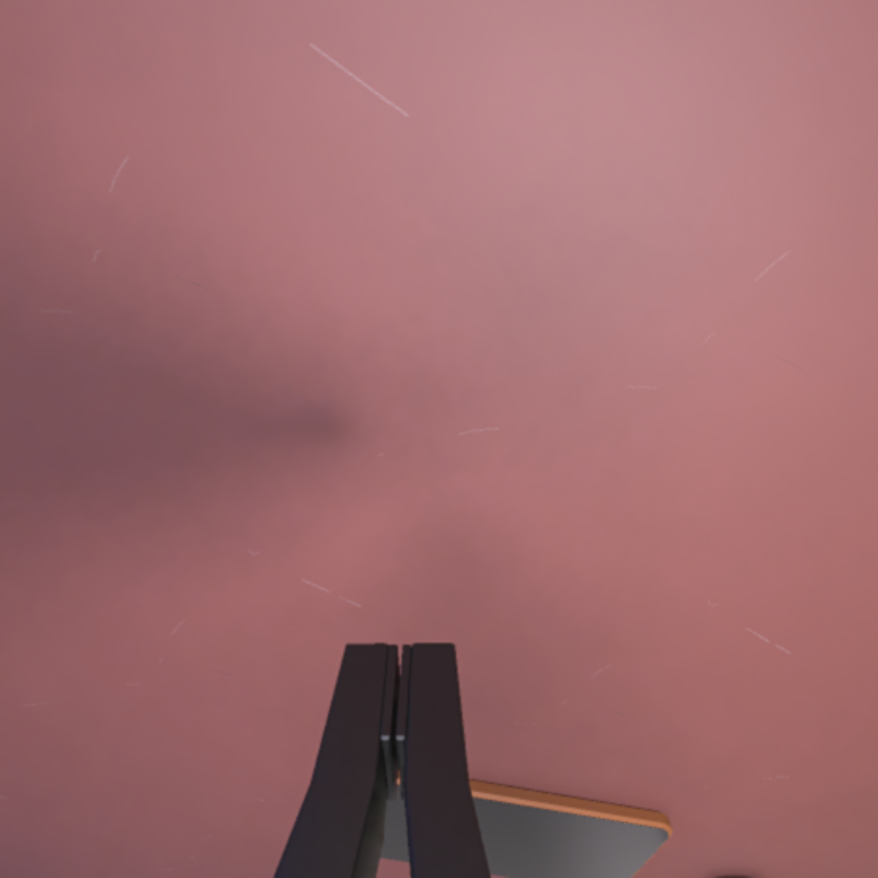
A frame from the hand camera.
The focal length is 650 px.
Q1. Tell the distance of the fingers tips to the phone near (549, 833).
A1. About 25 centimetres from the phone near (549, 833).

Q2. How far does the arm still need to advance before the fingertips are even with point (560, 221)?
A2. 9 centimetres forward.

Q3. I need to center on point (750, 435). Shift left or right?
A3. Hmm, right.

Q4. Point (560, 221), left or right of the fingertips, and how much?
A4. 4 centimetres to the right, approximately.

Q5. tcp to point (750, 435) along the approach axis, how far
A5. 9 centimetres along the approach axis.

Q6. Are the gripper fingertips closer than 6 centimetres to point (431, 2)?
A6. No

